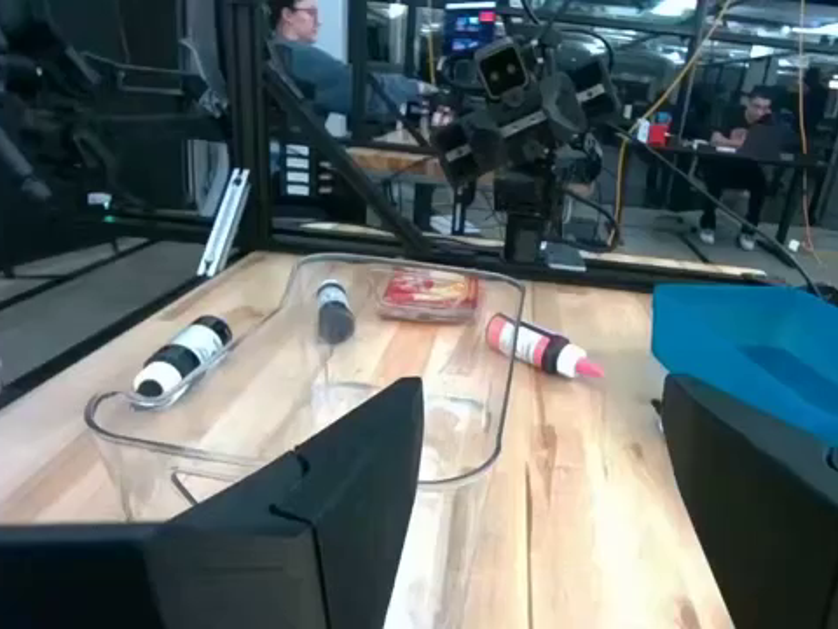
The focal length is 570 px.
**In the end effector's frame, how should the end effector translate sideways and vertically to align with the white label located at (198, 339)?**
The gripper should go 251 mm to the left and 122 mm down.

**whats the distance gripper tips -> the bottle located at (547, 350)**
Close to 400 mm.

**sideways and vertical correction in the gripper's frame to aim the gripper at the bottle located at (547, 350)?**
In the tool frame, pointing the fingers straight at the bottle located at (547, 350) calls for a shift of 28 mm to the right and 157 mm down.

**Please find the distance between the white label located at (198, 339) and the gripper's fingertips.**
416 mm from the fingertips.

